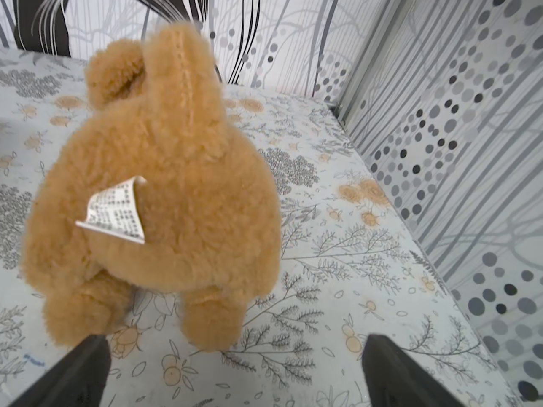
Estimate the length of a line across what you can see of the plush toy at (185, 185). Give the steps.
Real span: about 11.3 cm
Edge pixels: (43, 181), (275, 188)
Apparent span = sqrt((275 - 43)^2 + (188 - 181)^2) = 232 px
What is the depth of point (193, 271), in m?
0.133
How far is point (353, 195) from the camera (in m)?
0.358
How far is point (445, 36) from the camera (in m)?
0.388
